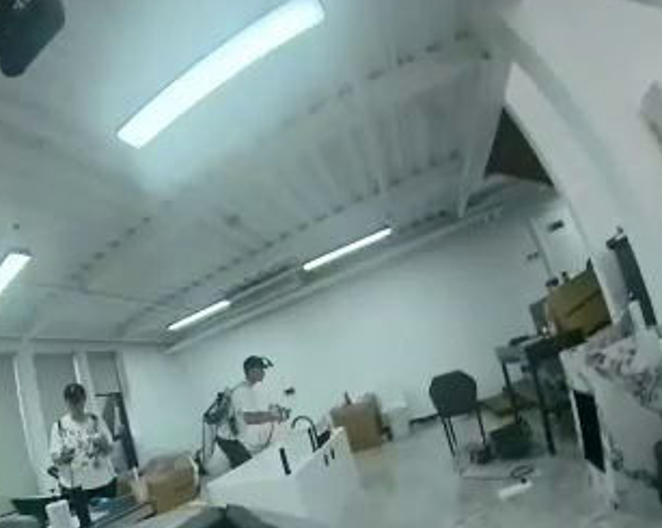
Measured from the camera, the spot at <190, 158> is 2.28m away.
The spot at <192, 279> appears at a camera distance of 3.95m.
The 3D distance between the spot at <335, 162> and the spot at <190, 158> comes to 1.33m.
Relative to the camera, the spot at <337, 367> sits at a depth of 4.72m.
